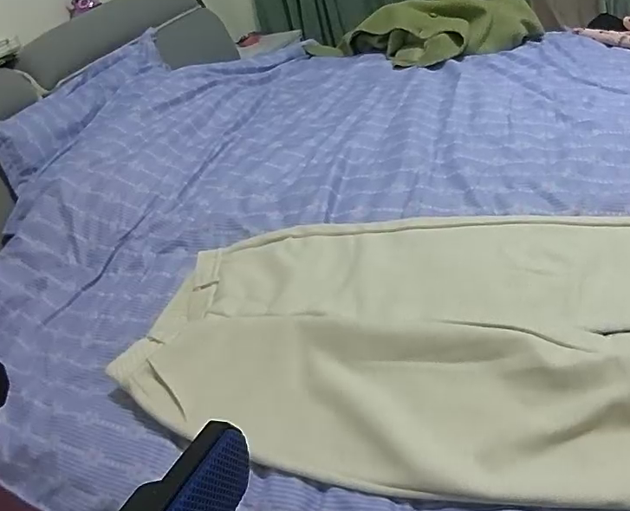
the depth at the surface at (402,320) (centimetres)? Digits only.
65.2
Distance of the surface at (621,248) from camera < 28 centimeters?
nope
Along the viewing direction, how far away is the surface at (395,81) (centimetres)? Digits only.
138.6
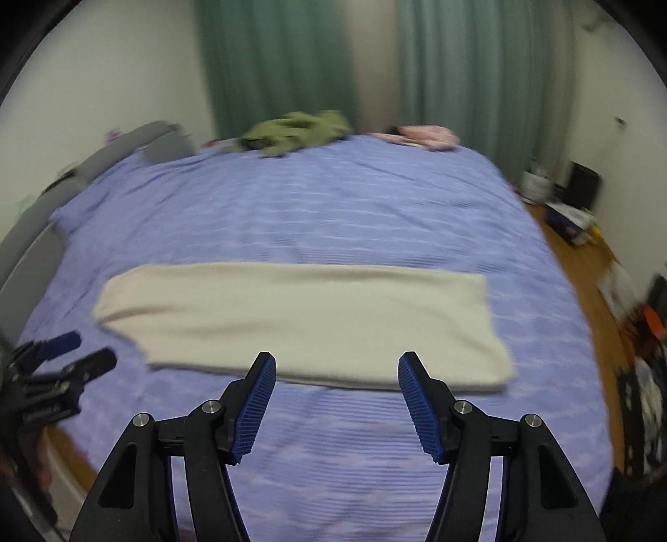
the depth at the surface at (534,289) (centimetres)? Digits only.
45.6
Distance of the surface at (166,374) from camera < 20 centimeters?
nope
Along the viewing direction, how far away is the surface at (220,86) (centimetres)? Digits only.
168.0
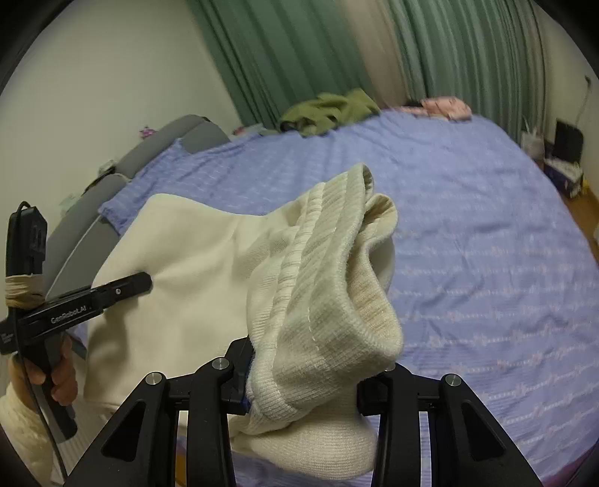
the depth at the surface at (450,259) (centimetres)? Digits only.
41.0
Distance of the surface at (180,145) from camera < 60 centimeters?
nope
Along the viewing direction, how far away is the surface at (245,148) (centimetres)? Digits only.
132.3
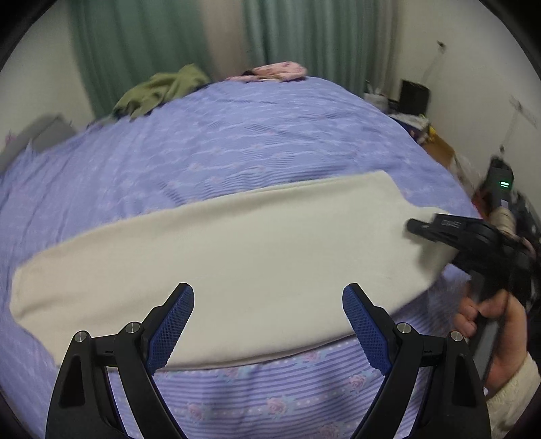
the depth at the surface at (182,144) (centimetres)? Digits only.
46.6
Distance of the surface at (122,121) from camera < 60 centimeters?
nope
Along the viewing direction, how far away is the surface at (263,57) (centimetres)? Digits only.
144.2
